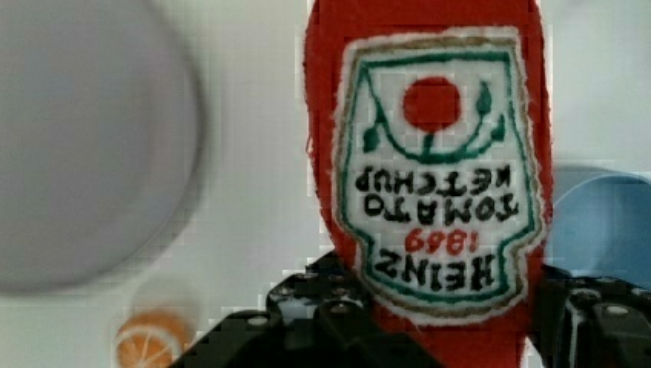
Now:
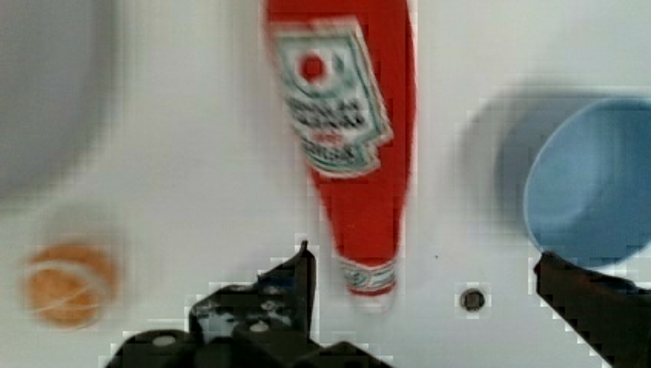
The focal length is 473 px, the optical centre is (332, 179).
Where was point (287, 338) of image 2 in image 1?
on the gripper
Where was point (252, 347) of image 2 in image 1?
on the gripper
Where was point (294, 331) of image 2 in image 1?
on the gripper
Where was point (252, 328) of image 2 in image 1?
on the gripper
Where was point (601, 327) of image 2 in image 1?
on the gripper
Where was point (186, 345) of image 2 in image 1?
on the gripper
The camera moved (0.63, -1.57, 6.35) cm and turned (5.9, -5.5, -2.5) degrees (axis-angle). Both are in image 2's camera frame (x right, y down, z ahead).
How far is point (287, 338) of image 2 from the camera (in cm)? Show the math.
Match in image 1: it moves with the camera, so can't triangulate
Depth by eye ≈ 9.8 cm
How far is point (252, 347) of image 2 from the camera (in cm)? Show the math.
Match in image 1: it moves with the camera, so can't triangulate
Depth by eye ≈ 9.6 cm
